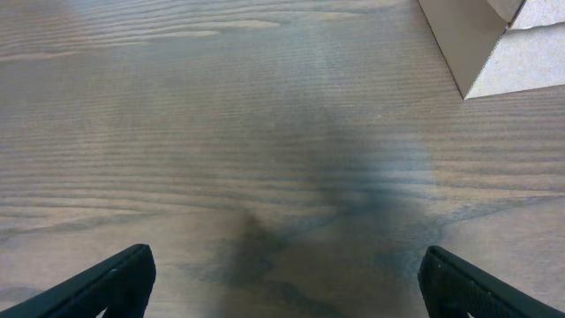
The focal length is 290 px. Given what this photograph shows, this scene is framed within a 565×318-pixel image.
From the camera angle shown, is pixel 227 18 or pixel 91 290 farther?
pixel 227 18

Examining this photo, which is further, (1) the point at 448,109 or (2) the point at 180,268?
(1) the point at 448,109

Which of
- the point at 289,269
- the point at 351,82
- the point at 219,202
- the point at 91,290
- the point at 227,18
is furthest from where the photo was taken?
the point at 227,18

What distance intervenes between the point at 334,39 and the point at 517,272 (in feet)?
0.69

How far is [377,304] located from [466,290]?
3.64 inches

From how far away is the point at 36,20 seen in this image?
0.35m

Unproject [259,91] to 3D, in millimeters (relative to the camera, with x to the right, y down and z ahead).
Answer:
(-21, -56, 236)

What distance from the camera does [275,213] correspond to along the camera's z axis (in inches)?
7.30

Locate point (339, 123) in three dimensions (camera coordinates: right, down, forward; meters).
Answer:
(0.039, -0.027, 0.209)

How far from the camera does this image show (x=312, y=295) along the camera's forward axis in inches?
6.29

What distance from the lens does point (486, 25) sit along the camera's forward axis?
0.17m

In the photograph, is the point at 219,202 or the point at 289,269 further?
the point at 219,202

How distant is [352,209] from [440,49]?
15.1cm

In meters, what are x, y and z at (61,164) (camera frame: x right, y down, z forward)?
(-0.185, 0.004, 0.235)

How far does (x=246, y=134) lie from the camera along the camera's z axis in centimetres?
21.8

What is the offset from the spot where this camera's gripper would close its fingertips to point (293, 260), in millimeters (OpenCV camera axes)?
(6, 26, 75)

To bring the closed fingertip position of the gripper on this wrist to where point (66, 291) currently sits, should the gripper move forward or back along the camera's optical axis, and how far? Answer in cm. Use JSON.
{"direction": "back", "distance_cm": 3.2}

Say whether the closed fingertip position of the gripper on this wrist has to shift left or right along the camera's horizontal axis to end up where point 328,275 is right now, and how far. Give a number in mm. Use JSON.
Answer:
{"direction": "right", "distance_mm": 26}

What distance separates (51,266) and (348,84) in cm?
24.9

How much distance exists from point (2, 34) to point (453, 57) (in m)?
0.49

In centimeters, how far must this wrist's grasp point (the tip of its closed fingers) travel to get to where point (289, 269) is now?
7.9

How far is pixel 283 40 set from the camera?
260 mm

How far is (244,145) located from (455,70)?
0.16 metres

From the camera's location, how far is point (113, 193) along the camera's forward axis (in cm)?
21.3

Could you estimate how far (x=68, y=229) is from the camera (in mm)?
205

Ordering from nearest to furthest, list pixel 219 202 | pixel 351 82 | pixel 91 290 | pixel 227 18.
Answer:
1. pixel 91 290
2. pixel 219 202
3. pixel 351 82
4. pixel 227 18

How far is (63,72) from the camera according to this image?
290 millimetres
